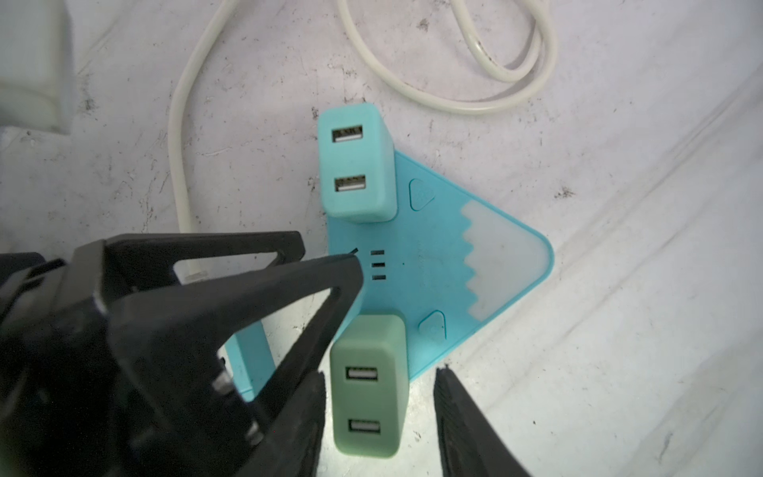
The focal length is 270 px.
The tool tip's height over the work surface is 3.3 inches.
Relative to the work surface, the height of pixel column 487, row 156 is 0.0 inches.
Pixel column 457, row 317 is 1.7 inches above the work surface.
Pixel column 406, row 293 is 1.5 inches above the work surface.
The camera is 7.1 inches above the work surface.
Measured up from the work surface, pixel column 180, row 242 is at 2.5 inches.
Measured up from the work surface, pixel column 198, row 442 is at 4.5 inches.
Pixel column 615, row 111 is 0.0 inches above the work surface.
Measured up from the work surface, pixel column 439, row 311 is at 1.6 inches.
